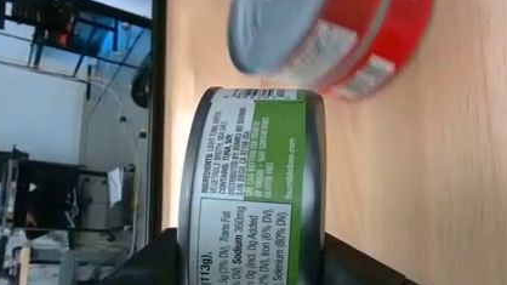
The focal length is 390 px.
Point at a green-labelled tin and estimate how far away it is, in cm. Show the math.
Pixel: (252, 222)
Edges: (178, 216), (320, 225)
Size in pixels = sqrt((320 - 178)**2 + (225 - 216)**2) = 142 px
Real size ~ 3.1 cm
Distance = focal length * real size / size in pixels = 390 * 3.1 / 142 = 8.5 cm
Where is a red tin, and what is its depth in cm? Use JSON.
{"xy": [347, 20], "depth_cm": 16.1}
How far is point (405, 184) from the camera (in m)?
0.183
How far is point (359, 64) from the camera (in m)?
0.183
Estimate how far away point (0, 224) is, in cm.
335.0
